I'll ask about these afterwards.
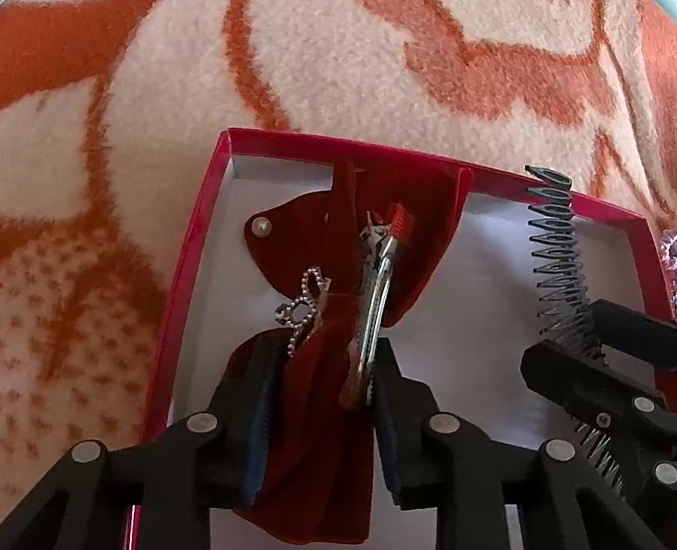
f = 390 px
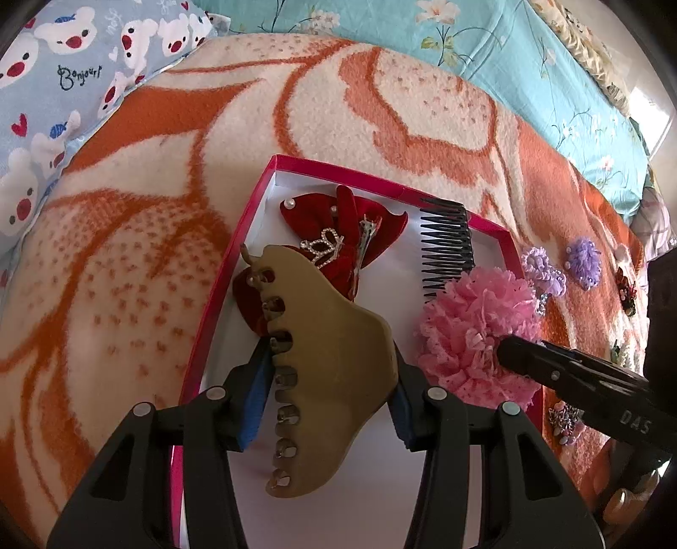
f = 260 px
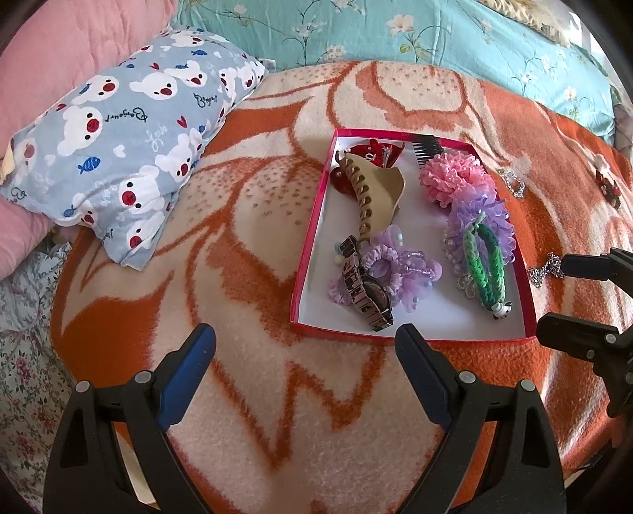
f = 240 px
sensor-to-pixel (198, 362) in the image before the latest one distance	0.100 metres
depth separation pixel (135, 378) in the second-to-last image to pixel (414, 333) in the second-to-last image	0.048 metres
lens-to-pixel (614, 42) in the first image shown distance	0.245 metres
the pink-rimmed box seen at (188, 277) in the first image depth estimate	0.119 metres
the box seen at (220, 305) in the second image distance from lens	0.119 metres
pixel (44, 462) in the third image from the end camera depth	0.099 metres
